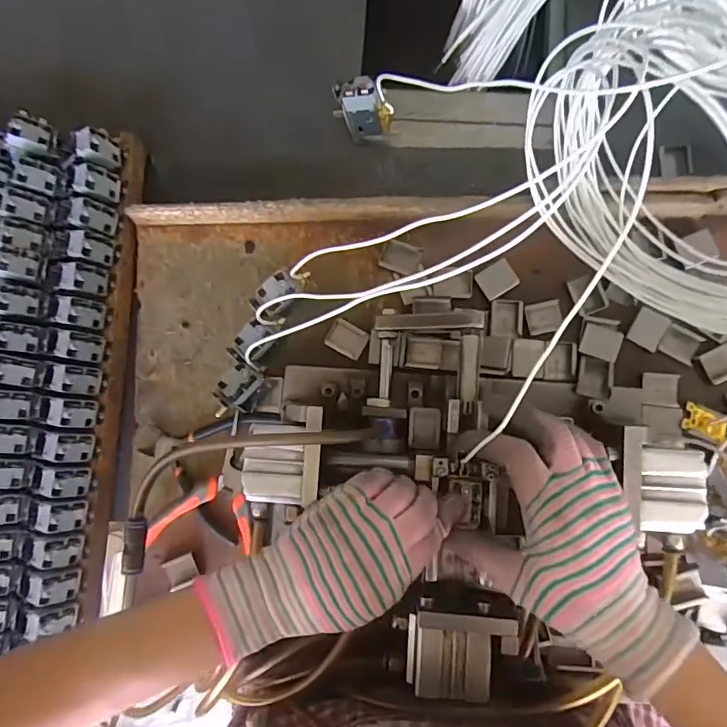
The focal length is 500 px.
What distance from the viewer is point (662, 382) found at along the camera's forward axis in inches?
16.40

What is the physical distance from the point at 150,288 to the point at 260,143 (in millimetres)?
181

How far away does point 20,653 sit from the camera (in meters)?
0.30

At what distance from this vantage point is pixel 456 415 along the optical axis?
0.35 m

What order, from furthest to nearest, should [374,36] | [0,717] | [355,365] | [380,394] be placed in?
[374,36]
[355,365]
[380,394]
[0,717]

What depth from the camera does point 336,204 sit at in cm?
43.0

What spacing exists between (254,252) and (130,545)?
10.22 inches

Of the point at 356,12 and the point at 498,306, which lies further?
the point at 356,12

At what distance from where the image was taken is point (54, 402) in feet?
1.33

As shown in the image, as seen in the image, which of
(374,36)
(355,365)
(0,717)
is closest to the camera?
(0,717)

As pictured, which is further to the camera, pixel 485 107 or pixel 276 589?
pixel 485 107

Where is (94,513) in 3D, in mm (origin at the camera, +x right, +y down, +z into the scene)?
(-231, 129, 428)

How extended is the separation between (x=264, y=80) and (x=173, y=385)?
0.992 feet

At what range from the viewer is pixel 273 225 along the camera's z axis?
1.486 ft

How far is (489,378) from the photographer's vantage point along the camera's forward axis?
1.353 ft

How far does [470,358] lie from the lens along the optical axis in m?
0.37

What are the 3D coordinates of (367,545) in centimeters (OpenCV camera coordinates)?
(0.2, 11.1, 30.4)

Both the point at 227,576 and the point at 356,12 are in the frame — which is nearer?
the point at 227,576

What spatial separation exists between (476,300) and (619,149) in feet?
0.52

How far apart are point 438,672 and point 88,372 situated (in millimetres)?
362

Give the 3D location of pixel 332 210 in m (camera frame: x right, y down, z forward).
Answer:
(-0.026, -0.131, 0.427)

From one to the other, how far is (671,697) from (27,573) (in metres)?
0.46

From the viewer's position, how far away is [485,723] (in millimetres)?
348
